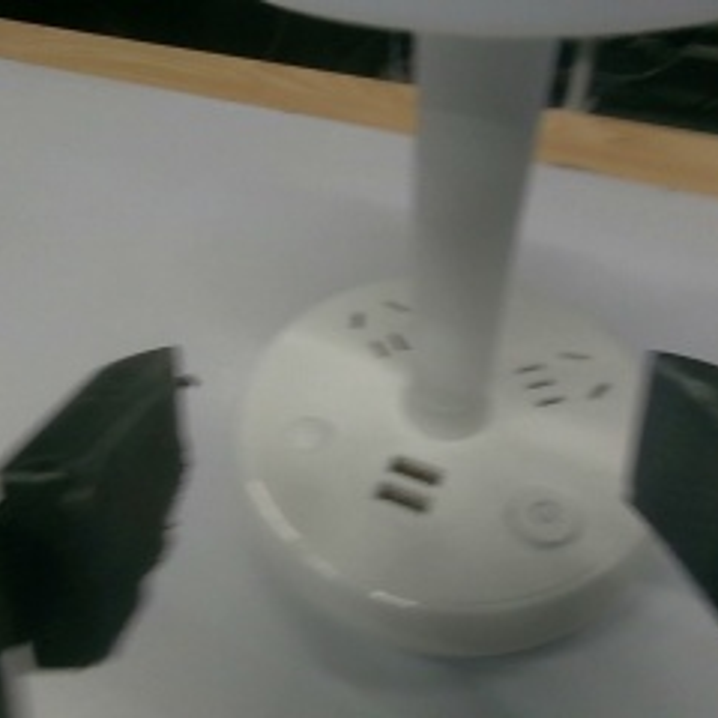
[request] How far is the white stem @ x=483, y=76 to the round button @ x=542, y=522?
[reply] around 9.9 centimeters
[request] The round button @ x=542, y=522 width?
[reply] around 1.7 centimeters
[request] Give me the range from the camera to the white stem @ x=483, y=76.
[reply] around 10.6 centimeters
